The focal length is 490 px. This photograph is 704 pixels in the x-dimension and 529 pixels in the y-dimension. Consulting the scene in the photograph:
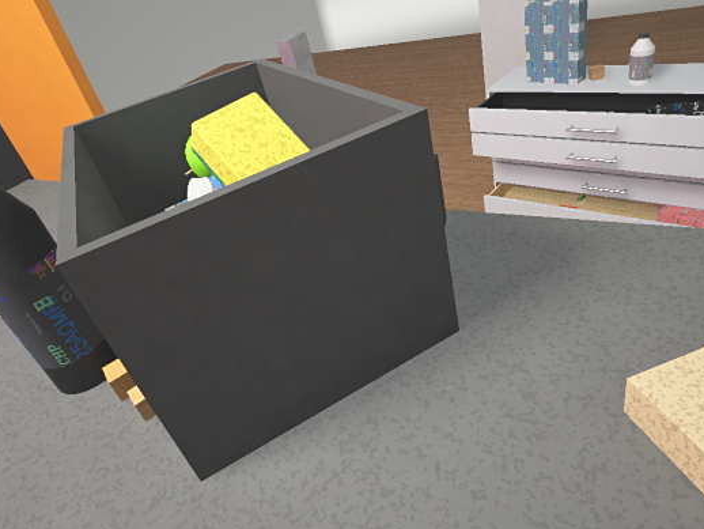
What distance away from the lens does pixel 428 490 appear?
1.178 feet

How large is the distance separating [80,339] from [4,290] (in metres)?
0.086

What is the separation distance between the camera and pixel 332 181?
0.340 metres

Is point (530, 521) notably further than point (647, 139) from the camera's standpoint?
No

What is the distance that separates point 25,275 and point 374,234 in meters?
0.324

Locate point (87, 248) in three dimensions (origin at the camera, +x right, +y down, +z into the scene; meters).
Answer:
(-0.156, -0.010, 0.288)

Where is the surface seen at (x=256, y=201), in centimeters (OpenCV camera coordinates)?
(-6.3, -4.1, 32.0)

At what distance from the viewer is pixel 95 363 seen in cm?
51.7

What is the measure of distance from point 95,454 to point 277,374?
20.2 cm

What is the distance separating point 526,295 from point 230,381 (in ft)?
0.967

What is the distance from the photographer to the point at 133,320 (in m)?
0.316

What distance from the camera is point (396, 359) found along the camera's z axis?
0.451 m

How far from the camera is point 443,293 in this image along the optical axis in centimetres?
44.2

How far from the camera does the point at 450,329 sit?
46.8 centimetres

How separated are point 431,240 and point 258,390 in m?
0.183

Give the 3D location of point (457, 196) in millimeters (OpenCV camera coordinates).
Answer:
(480, -311, 2249)

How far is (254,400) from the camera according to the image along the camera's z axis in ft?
1.292

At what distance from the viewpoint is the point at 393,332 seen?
1.423 feet

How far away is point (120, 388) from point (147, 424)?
0.053m
